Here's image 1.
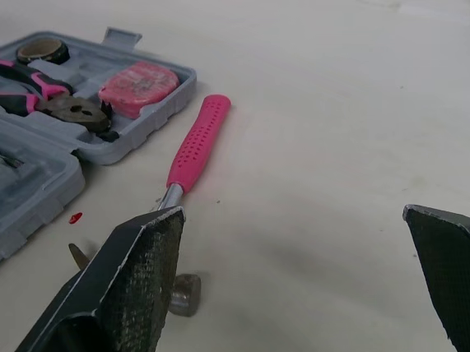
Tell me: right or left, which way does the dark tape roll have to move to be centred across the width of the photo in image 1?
Right
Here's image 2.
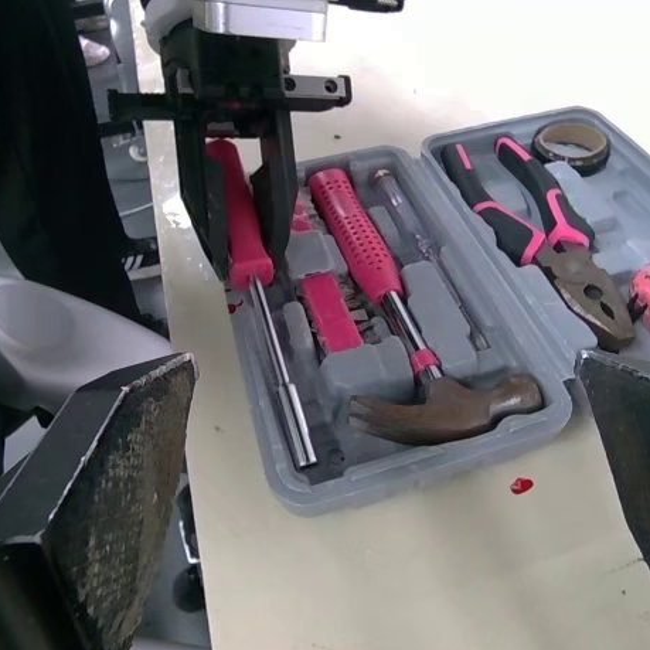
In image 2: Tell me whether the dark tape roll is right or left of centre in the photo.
Right
